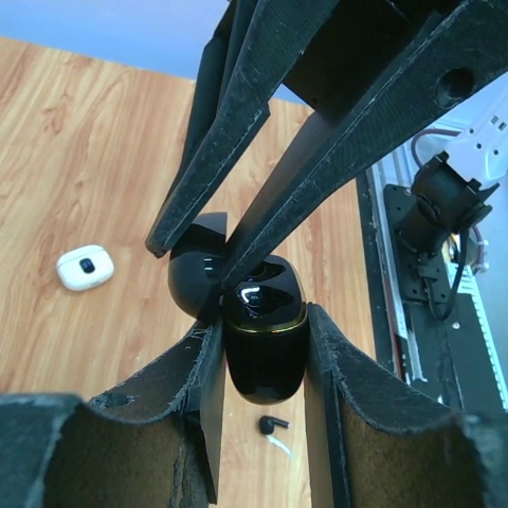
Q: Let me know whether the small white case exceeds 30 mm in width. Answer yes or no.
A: Yes.
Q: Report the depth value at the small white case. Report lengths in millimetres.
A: 474 mm.
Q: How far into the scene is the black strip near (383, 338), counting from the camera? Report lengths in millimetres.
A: 544 mm.
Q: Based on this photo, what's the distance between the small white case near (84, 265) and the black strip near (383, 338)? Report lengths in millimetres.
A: 346 mm.
